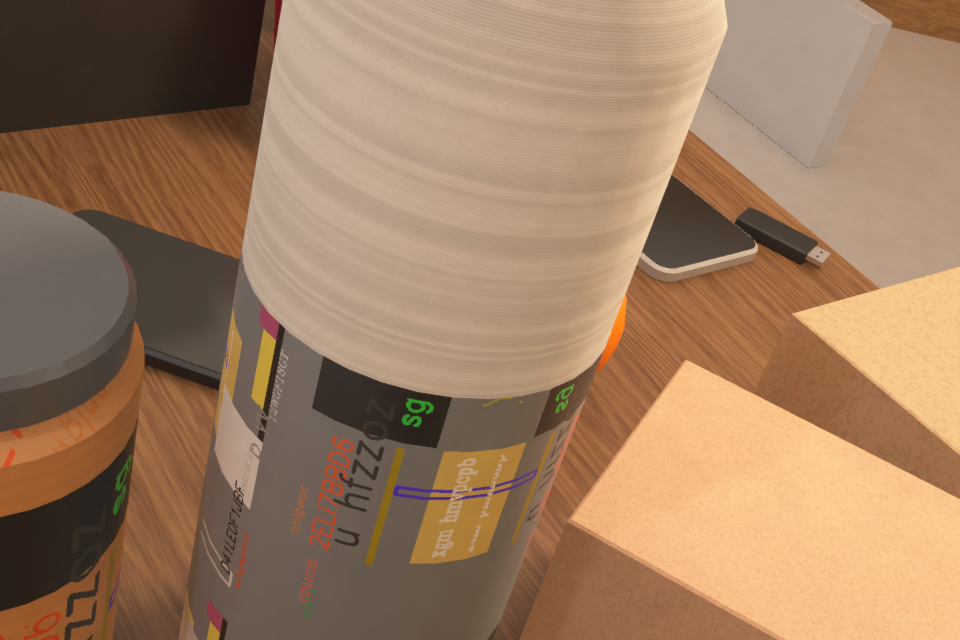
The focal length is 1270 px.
Between the spot at pixel (347, 506) and the plug located at (781, 238), the distance is 436mm.
Between the spot at pixel (724, 243) and the spot at pixel (951, 483), the distance is 211mm.
Between the spot at pixel (91, 118) and the spot at pixel (576, 399), the distance is 397mm.
Between the spot at pixel (356, 580) and the spot at pixel (907, 461), the distance is 267mm.
The distance between the camera and the plug located at (781, 238) comes out to 668mm.
